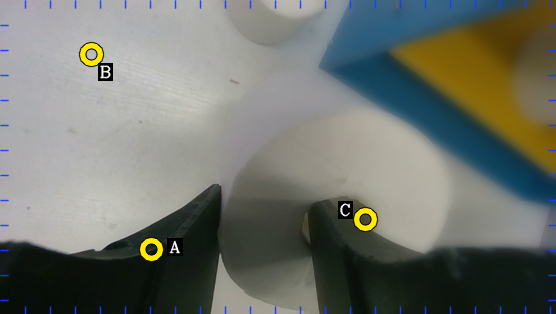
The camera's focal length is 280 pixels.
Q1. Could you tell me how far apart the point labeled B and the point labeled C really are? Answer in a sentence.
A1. Measured point to point, the point labeled B and the point labeled C are 33.8 centimeters apart.

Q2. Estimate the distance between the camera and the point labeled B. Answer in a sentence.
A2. From the lens, the point labeled B is about 31.1 centimeters away.

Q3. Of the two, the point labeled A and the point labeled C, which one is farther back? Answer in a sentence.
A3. From the camera's viewpoint, the farther of the point labeled A and the point labeled C is the point labeled C.

